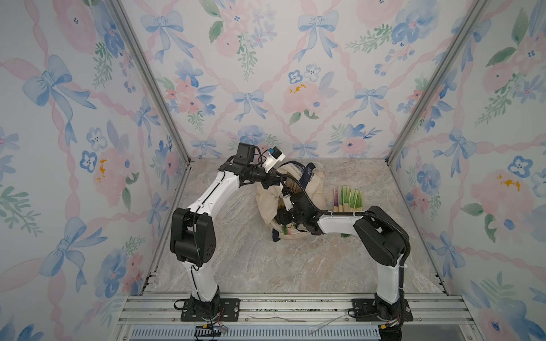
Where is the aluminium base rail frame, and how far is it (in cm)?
(263, 317), 74.7 cm
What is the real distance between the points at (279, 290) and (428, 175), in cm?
82.5
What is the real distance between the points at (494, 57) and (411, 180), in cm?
56.9
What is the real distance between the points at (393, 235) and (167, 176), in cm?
102.3
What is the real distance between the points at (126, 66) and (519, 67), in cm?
125.6
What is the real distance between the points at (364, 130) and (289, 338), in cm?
100.0
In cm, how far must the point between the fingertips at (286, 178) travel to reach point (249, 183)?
15.0
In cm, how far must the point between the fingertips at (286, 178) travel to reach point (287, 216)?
15.5
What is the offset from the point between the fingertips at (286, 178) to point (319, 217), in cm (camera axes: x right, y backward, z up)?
10.9, 11.6, -13.5
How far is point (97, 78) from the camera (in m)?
0.640
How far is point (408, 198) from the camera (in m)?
1.110
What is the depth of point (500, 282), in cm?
64.9
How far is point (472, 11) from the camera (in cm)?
71.5
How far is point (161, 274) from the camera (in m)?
0.837
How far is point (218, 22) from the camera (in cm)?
76.6
